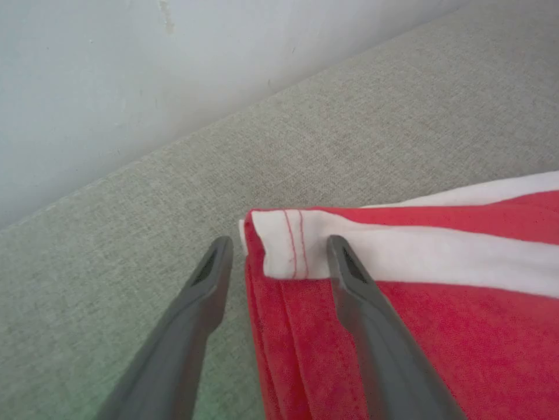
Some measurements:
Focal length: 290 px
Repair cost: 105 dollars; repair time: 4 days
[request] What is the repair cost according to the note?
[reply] The repair cost is 105 dollars.
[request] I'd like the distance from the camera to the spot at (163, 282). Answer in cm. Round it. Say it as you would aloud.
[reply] Eleven centimetres
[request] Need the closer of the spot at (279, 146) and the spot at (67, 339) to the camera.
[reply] The spot at (67, 339)
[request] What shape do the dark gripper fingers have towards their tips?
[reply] They are long and taper towards their tips.
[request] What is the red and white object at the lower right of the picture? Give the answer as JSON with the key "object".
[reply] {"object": "cloth"}
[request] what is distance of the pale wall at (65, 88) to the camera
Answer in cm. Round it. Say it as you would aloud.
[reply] Seventeen centimetres
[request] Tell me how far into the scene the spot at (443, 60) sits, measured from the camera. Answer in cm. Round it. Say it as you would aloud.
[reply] Twenty-one centimetres
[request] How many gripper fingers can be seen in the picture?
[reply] Two fingers
